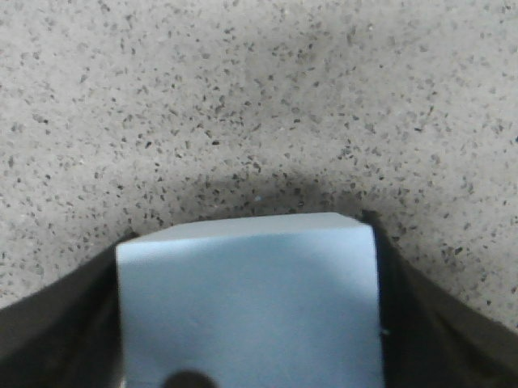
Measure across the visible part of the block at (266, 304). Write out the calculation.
Physical size: about 5.8 cm
Edge pixels: (119, 311), (379, 299)
Apparent size = sqrt((379 - 119)^2 + (311 - 299)^2) = 260 px
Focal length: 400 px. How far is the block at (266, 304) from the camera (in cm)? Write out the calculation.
Distance = focal length * physical size / apparent size = 400 * 5.8 / 260 = 8.9 cm
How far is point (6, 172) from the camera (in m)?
0.153
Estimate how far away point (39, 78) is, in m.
0.154
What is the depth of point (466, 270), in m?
0.146
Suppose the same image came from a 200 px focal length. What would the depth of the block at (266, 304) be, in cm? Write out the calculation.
Distance = focal length * physical size / apparent size = 200 * 5.8 / 260 = 4.5 cm
